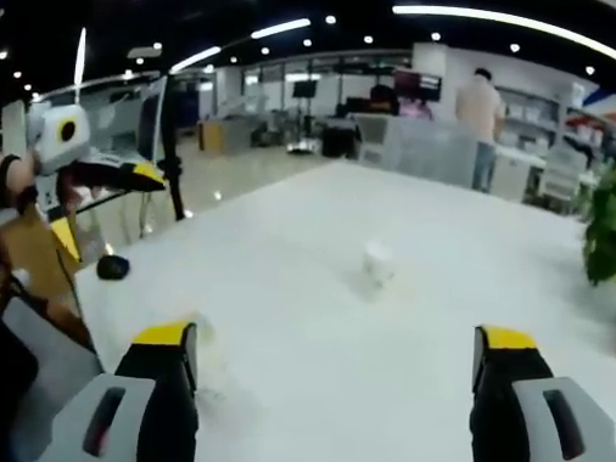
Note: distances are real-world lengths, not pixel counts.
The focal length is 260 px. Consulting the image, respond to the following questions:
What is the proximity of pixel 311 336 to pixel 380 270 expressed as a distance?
0.142 meters

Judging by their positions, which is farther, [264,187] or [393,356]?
[264,187]

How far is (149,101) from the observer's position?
0.564m

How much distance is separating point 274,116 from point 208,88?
176.5 centimetres

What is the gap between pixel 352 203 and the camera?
2.557 ft

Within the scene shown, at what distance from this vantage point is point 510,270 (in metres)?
0.440

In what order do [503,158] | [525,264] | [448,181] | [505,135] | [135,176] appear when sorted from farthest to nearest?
[505,135], [503,158], [448,181], [525,264], [135,176]

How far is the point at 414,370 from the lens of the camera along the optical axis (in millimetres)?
282

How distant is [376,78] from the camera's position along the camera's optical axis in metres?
4.621

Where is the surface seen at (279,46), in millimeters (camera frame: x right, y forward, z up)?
(-750, 4748, 4137)

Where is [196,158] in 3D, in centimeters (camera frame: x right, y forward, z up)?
(-236.2, 492.0, 147.2)

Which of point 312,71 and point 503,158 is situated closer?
point 503,158

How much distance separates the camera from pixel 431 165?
1020 mm

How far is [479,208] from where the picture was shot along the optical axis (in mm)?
748

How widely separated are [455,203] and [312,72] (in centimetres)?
535.6

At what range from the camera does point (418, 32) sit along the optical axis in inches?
137.94

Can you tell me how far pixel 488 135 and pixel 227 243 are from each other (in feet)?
7.635

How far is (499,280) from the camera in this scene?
42.0 centimetres

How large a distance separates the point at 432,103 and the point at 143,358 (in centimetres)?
337.6

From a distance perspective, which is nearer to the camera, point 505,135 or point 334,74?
point 505,135

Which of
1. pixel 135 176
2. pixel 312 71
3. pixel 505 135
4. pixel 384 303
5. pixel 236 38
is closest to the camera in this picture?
pixel 135 176

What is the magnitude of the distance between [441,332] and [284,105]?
5.705m

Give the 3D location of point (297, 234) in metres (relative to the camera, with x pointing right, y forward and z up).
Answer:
(-0.024, 0.612, -0.007)
